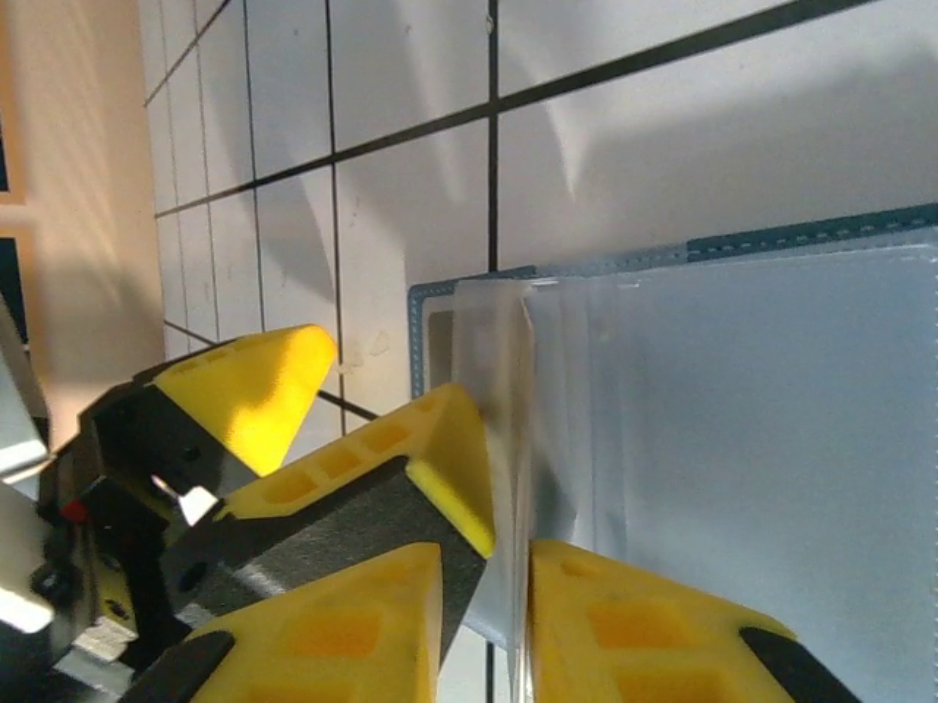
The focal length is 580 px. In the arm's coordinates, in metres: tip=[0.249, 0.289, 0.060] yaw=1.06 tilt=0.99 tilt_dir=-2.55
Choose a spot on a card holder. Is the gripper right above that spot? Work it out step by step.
Card holder: pixel (762, 440)
Where the gripper would land: (637, 516)
Error right in the picture ~ 0.024 m
Error up in the picture ~ 0.019 m
Picture right, in the arm's axes = (cos(yaw), sin(yaw)) = (cos(1.06), sin(1.06)) = (0.489, 0.872)
Picture up, in the arm's axes = (-sin(yaw), cos(yaw)) = (-0.872, 0.489)
Move = error right * picture right + error up * picture up = 0.024 * (0.489, 0.872) + 0.019 * (-0.872, 0.489) = (-0.005, 0.030) m
Goal = tip + move = (0.249, 0.289) + (-0.005, 0.030) = (0.244, 0.319) m
Distance to move = sqrt((-0.005)**2 + 0.030**2) = 0.030 m
Lined up (within 0.02 m)? 0.030 >= 0.02, so no
